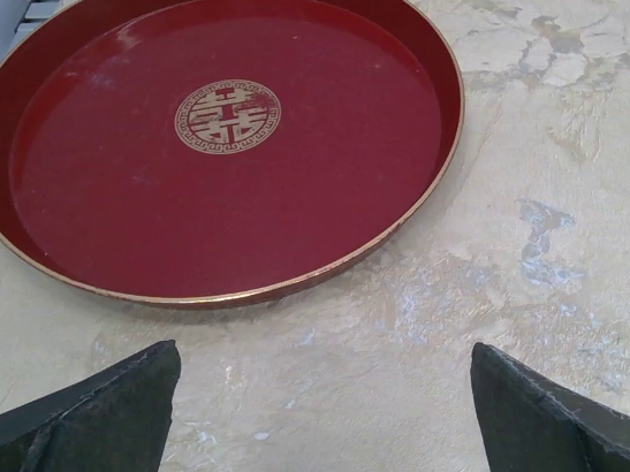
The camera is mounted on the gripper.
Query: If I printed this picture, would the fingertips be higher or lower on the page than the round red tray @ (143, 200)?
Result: lower
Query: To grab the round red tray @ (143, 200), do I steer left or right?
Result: left
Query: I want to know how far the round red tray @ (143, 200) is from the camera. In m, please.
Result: 0.293 m
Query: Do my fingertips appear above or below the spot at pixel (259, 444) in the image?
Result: above
